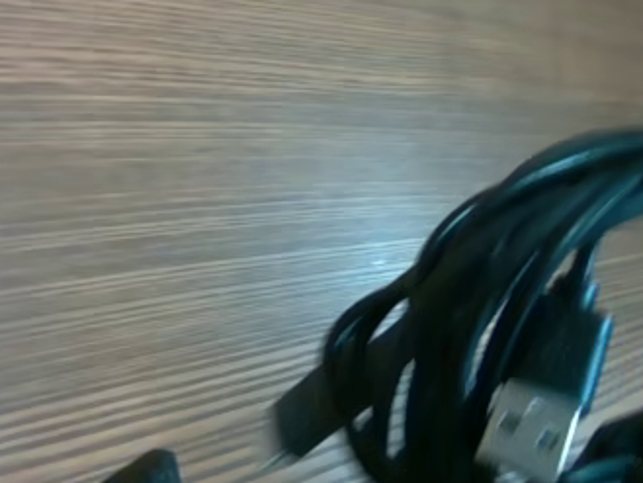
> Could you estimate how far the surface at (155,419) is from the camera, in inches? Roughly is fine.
11 in.
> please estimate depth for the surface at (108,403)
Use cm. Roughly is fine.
27 cm.
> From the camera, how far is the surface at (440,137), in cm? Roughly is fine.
38 cm.
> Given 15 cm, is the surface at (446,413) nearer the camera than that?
Yes.
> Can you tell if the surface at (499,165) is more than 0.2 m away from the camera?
Yes.
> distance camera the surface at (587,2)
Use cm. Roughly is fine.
46 cm.
